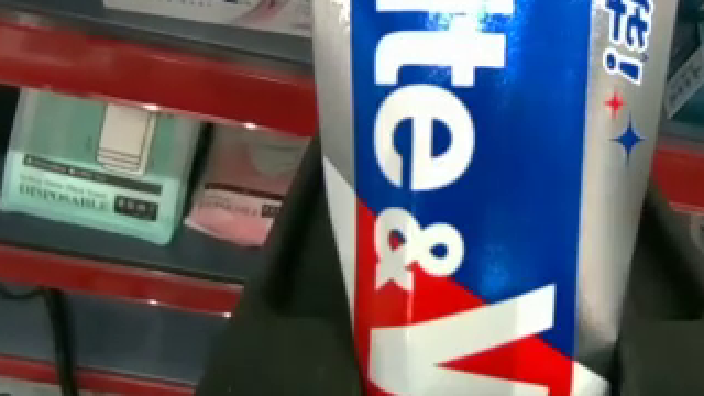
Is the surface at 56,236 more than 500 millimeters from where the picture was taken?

Yes.

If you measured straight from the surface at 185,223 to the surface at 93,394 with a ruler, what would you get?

52.9 centimeters.

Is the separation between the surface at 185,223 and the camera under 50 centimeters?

No.

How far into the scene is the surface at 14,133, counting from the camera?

74.8 centimeters.

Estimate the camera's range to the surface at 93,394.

117.4 centimeters.

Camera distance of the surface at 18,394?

115.6 centimeters.

